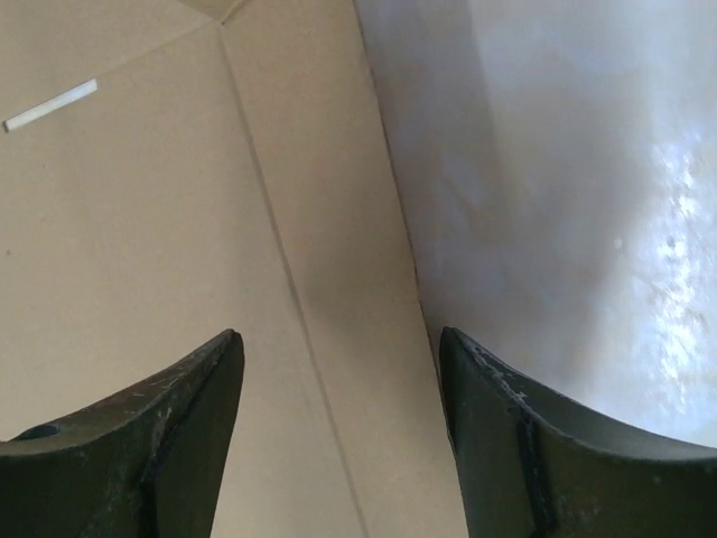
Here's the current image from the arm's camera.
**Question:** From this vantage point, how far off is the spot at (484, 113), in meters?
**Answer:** Maybe 0.129 m.

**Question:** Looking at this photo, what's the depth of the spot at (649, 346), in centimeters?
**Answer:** The depth is 13.0 cm.

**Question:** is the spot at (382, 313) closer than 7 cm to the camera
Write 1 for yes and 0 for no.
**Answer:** 0

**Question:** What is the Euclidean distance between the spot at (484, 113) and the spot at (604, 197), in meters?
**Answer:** I get 0.038 m.

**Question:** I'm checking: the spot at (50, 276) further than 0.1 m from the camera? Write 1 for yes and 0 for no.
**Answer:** 1

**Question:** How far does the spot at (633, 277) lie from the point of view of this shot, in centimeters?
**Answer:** The depth is 12.6 cm.

